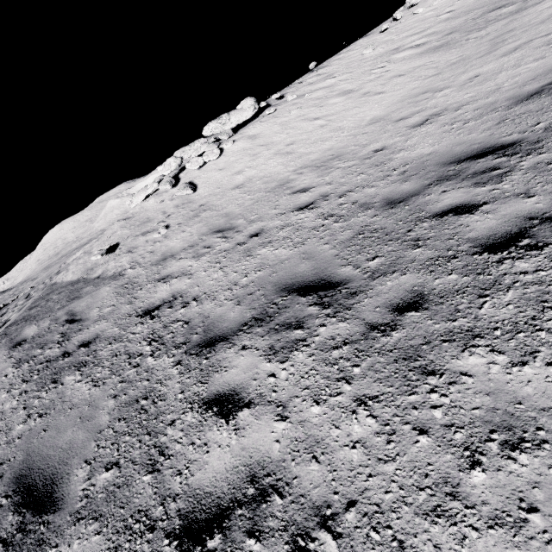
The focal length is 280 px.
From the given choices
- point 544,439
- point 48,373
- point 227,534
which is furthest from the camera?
point 48,373

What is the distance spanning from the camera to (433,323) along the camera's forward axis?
2719mm

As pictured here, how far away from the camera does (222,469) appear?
100 inches

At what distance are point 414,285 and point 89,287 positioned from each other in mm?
8633

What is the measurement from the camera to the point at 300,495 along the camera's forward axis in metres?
2.12

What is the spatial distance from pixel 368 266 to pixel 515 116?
4.91 m

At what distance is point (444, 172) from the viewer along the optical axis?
16.9 ft

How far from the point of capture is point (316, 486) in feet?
6.96

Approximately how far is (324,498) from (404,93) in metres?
12.3

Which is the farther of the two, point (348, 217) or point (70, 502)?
point (348, 217)

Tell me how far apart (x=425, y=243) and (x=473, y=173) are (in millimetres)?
2035

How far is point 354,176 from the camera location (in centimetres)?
681

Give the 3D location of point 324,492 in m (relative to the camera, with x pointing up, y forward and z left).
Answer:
(-1.62, 2.06, -0.36)

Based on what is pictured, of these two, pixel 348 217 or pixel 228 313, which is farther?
pixel 348 217

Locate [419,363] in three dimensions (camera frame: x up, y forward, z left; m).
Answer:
(-0.79, 2.48, -1.29)

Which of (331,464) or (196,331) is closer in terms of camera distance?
(331,464)

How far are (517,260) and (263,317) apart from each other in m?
3.04

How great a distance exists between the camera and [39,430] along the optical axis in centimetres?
402

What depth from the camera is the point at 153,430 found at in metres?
3.28

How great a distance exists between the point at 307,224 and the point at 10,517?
589cm

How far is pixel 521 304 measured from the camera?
2.48m

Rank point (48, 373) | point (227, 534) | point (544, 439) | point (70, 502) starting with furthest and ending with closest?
point (48, 373) > point (70, 502) > point (227, 534) > point (544, 439)

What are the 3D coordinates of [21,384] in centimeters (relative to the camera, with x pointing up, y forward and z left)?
(-200, 509, 468)
